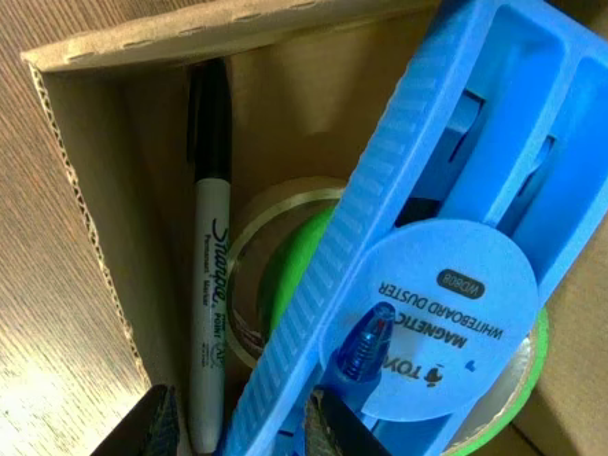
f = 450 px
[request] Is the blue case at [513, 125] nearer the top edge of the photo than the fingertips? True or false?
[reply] True.
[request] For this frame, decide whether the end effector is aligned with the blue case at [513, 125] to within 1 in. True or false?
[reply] False.
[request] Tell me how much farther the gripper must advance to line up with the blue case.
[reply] 1.0 in.
